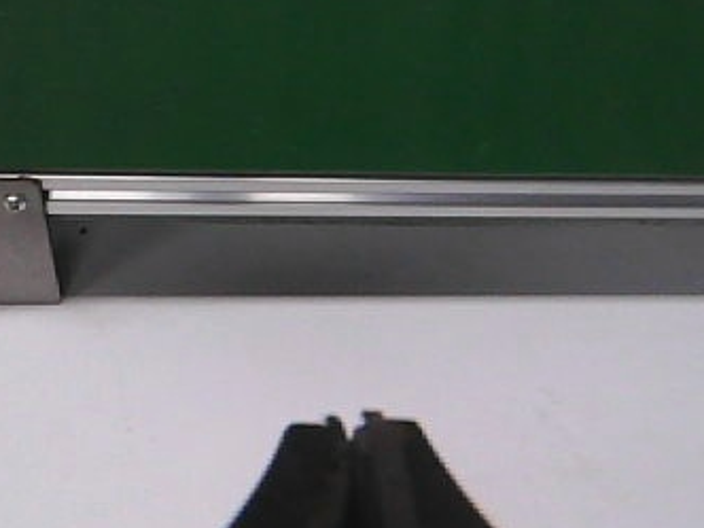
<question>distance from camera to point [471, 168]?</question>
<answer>36.3 cm</answer>
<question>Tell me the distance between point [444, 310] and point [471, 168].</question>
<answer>7.1 cm</answer>
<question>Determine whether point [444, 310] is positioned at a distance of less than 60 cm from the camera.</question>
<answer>Yes</answer>
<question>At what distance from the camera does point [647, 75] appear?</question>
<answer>40.2 cm</answer>
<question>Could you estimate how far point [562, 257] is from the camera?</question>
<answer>43.3 cm</answer>
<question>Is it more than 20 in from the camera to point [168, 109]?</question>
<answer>No</answer>
